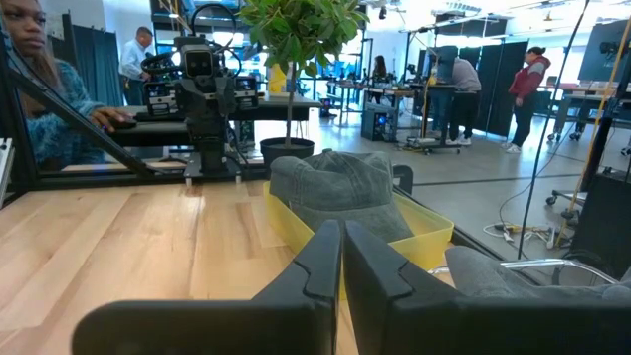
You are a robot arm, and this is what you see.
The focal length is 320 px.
If I'm looking through this camera, how far away is the spot at (466, 185)?
(1) 0.34 meters (2) 0.74 meters (3) 3.36 meters (4) 1.57 meters
(3)
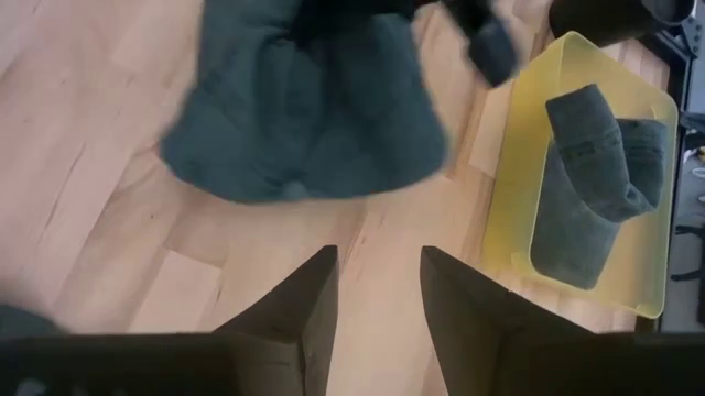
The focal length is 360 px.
If I'm looking through this camera, how far away is the spot at (186, 32)?
(1) 0.29 meters (2) 0.07 meters (3) 0.61 meters (4) 0.14 meters
(1)
